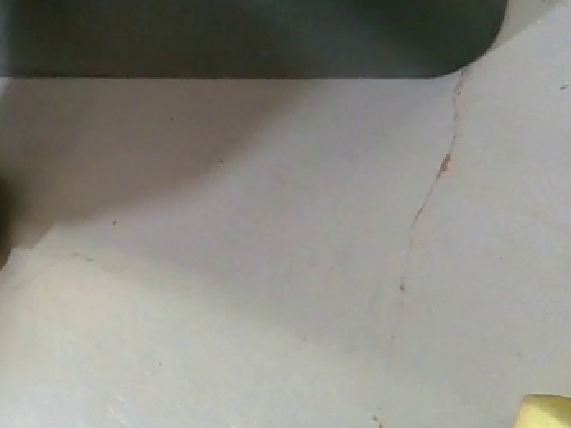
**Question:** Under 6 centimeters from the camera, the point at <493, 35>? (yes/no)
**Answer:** No

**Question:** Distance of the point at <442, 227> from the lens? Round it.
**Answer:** Approximately 12 centimeters

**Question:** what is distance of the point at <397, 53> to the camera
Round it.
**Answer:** Approximately 11 centimeters

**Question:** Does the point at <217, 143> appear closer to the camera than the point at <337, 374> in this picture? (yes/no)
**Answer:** No

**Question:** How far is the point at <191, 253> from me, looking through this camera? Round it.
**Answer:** Approximately 15 centimeters

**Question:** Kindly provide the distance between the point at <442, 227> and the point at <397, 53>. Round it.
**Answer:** Approximately 3 centimeters

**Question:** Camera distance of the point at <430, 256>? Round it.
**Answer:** Approximately 12 centimeters

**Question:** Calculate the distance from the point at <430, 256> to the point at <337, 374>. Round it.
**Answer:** Approximately 3 centimeters

